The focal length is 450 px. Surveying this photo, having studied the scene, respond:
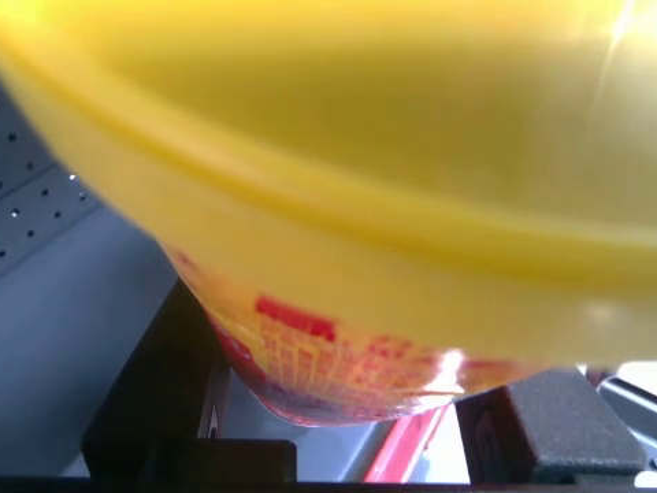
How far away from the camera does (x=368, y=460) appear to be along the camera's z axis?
25.3cm

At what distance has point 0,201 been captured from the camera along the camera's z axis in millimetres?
290

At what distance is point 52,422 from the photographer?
9.86 inches

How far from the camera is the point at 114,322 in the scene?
0.296 meters

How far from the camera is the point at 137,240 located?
342mm

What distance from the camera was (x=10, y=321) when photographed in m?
0.290

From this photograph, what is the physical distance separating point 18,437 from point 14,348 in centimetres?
6.2

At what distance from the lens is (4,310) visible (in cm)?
29.5

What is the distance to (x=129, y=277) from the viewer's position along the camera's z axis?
0.320 metres

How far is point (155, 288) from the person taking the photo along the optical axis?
12.39 inches

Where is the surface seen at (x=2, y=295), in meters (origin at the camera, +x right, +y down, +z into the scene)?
(-0.232, 0.035, 0.303)

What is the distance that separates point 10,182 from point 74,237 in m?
0.065

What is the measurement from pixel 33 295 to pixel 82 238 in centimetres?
5.7

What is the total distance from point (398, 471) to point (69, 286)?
0.254m

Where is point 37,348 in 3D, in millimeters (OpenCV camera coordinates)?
(-190, 67, 279)

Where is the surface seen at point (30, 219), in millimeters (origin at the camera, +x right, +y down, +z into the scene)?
(-218, -20, 315)
